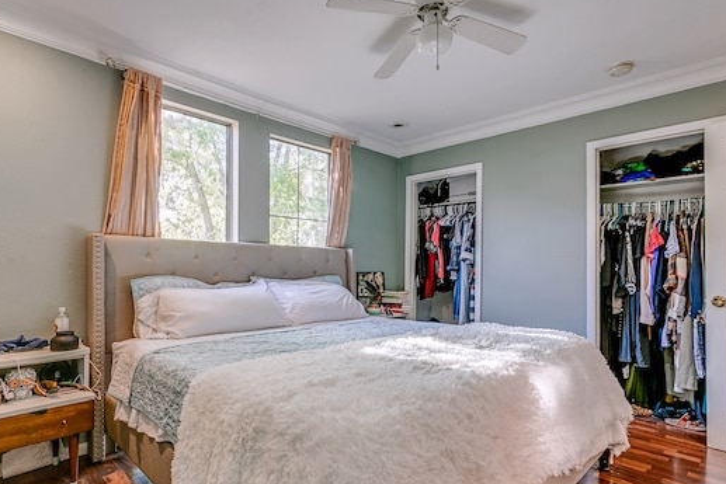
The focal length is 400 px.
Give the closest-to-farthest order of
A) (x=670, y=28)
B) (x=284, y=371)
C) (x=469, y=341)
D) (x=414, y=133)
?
(x=284, y=371) < (x=469, y=341) < (x=670, y=28) < (x=414, y=133)

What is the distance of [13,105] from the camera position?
7.22 feet

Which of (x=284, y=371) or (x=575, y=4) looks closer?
(x=284, y=371)

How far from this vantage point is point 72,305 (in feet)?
7.69

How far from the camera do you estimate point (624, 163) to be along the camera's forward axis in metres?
3.46

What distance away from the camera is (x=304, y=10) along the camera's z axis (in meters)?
2.20

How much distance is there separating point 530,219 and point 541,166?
0.48 metres

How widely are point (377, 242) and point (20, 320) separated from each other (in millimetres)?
3164

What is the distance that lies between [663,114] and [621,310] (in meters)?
1.54

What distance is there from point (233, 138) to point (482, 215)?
245 centimetres

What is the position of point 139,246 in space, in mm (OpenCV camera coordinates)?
(-1467, 31, 2547)

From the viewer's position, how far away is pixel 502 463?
4.06 ft

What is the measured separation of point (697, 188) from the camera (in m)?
3.20

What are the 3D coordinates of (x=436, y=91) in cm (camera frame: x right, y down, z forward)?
(58, -120, 325)

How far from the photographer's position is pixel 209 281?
2.87m

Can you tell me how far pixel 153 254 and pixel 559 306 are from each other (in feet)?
10.7

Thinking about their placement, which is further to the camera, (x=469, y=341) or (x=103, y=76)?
(x=103, y=76)

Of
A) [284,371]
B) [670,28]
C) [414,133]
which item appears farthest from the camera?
[414,133]

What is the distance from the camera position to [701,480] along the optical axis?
215 centimetres

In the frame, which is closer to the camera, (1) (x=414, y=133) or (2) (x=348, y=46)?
(2) (x=348, y=46)

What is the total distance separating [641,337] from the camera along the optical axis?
3233 millimetres

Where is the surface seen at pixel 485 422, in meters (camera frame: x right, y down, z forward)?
(0.38, 0.57, 1.24)

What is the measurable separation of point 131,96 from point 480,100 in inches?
105
